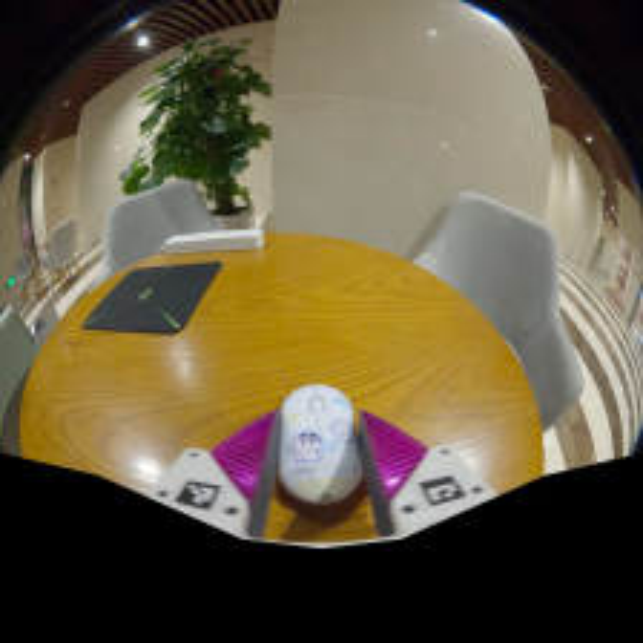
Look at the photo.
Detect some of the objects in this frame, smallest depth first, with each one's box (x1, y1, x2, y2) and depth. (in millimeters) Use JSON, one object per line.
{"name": "black mouse pad", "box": [83, 261, 221, 333], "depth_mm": 342}
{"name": "white box", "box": [161, 230, 264, 253], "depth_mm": 475}
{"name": "gray chair", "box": [92, 181, 212, 287], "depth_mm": 850}

